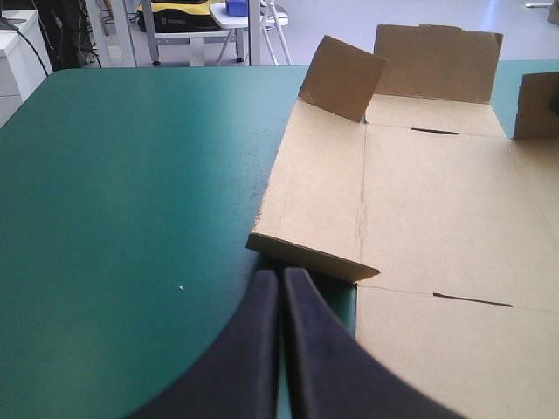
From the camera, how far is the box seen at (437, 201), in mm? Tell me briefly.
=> Around 452 mm.
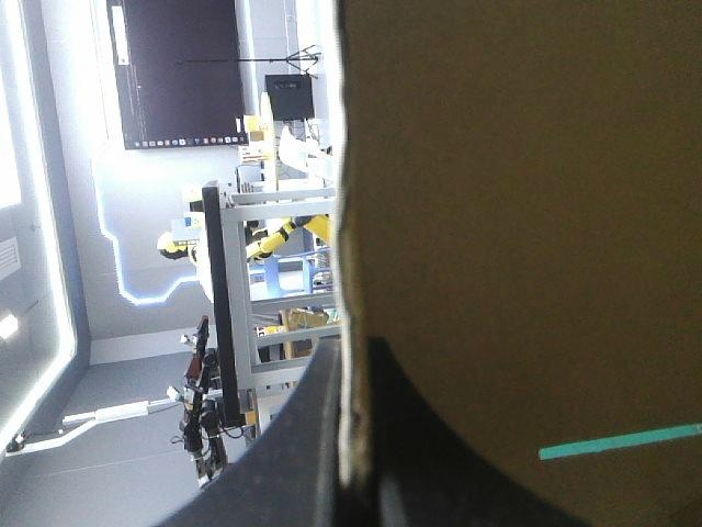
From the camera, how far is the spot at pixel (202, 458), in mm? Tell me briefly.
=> Around 2056 mm.
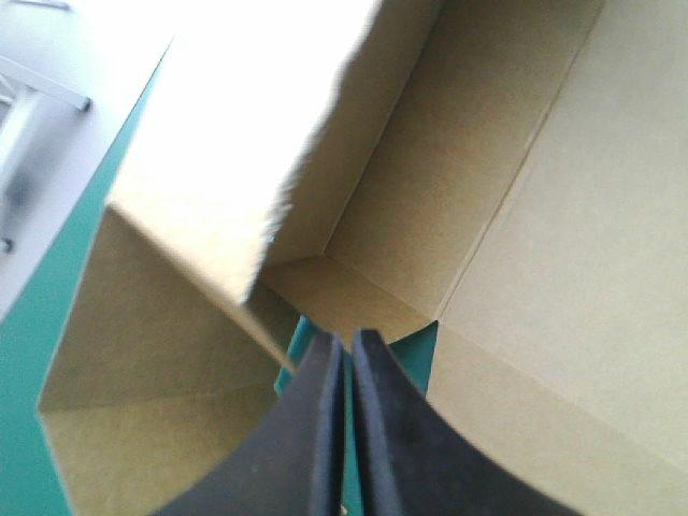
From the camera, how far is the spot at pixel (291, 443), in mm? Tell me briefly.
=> Around 75 mm.
